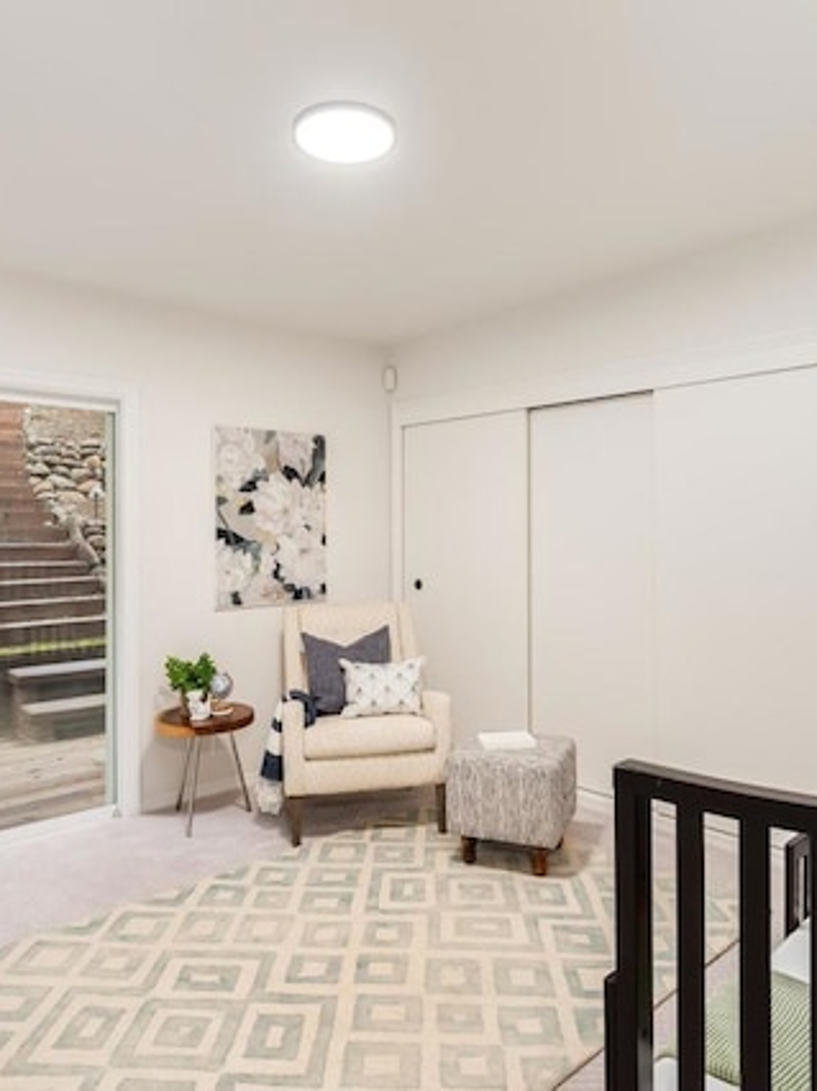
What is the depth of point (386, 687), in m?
3.568
